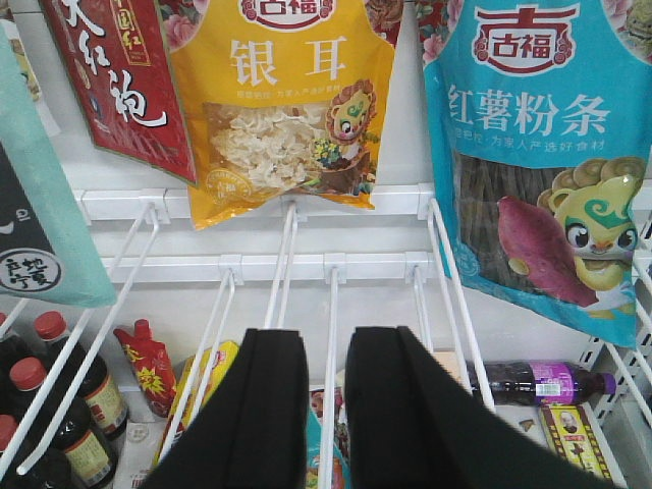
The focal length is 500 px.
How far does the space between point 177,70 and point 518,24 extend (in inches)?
9.93

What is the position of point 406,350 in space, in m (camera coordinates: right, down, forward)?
(0.016, 0.023, 0.097)

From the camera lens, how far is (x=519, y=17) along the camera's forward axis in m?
0.358

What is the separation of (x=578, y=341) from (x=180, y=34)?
64.4 centimetres

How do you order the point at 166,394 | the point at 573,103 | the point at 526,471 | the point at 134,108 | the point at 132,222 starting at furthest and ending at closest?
1. the point at 166,394
2. the point at 132,222
3. the point at 134,108
4. the point at 573,103
5. the point at 526,471

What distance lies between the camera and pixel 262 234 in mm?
586

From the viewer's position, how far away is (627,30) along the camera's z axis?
0.317 m

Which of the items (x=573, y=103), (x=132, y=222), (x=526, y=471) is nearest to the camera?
(x=526, y=471)

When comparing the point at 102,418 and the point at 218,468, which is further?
the point at 102,418

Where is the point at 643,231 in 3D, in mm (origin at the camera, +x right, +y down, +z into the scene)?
(364, 2, 579)

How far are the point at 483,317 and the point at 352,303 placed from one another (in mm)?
176

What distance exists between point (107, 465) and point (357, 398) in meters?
0.689

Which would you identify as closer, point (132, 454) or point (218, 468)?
point (218, 468)

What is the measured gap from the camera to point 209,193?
459 mm

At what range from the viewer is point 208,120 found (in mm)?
416

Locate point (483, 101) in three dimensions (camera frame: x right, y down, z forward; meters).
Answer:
(0.125, -0.101, 0.397)

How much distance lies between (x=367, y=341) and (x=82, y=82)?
0.433 m

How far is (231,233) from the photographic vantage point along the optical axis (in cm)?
58.7

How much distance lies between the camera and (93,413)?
0.667m

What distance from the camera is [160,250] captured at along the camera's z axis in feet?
1.984

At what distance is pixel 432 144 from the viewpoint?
1.561ft

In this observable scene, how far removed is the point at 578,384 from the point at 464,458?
749 millimetres

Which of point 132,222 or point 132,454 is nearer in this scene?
point 132,222
